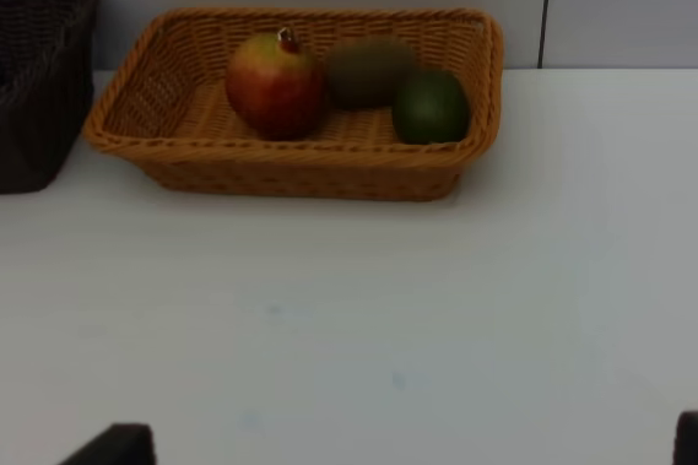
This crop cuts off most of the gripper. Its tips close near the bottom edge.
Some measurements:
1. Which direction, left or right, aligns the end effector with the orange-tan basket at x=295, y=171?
left
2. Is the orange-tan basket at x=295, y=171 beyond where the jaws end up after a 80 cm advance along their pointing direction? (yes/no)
No.
